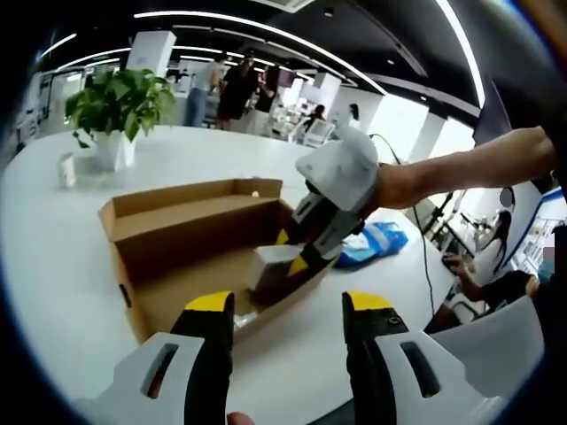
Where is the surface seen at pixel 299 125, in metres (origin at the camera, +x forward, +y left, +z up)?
(2.809, -0.159, 1.397)

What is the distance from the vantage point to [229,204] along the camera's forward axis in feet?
1.031

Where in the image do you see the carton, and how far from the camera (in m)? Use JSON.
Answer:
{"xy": [271, 266], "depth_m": 0.221}

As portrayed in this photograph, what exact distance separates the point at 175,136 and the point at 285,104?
4121mm

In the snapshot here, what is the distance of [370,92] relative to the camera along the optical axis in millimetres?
4791

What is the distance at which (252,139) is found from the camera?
981 mm

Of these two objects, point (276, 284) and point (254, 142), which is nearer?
point (276, 284)

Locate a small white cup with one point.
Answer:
[66, 170]

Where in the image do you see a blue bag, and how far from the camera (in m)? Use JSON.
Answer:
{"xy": [371, 243], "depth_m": 0.436}

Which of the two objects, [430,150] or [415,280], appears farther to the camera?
[430,150]

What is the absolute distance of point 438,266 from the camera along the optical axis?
51.9 cm

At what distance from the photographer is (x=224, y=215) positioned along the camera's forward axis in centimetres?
27.0

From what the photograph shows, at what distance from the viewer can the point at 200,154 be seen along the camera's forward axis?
609mm

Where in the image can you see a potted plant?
(115, 112)

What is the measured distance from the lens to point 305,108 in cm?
383.4

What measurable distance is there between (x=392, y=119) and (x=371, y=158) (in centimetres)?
586.4

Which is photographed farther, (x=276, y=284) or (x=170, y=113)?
(x=170, y=113)

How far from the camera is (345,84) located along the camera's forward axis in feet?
17.447

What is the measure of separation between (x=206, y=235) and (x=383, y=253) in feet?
1.375

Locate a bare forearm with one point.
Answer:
(460, 169)

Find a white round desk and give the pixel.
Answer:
(81, 229)

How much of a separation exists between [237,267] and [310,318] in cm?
14.4

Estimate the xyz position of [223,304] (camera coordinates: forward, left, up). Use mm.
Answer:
(89, 36, -50)
